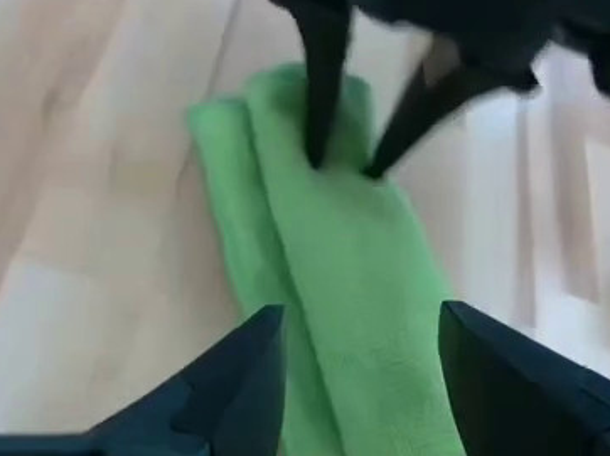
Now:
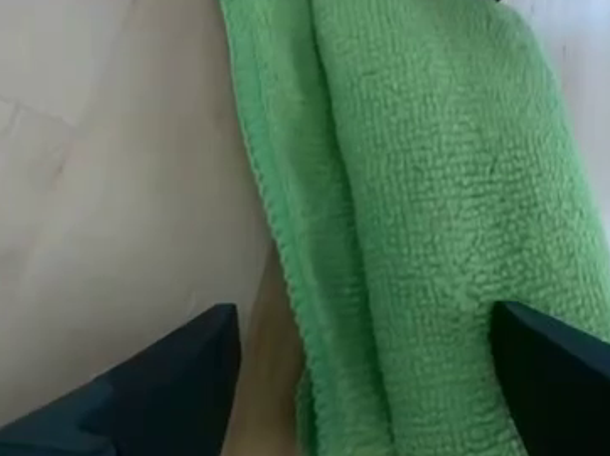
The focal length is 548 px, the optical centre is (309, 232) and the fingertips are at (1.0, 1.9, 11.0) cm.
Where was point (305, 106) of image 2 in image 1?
[265, 260]
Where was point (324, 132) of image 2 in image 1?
[279, 272]
